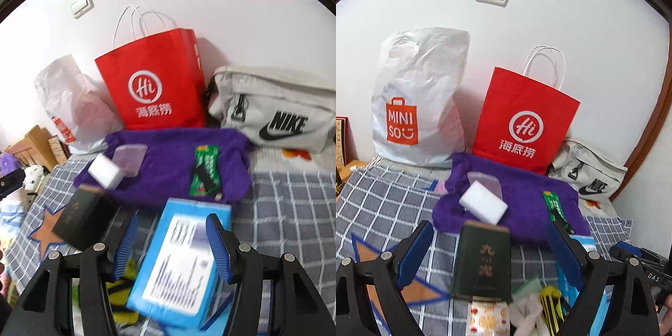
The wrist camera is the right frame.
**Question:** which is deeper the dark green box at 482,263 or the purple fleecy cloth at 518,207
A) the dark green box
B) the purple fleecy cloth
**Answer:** B)

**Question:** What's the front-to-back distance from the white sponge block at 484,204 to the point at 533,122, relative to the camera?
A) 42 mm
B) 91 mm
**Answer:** B)

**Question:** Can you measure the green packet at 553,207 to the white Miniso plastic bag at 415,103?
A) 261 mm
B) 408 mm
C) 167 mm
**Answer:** B)

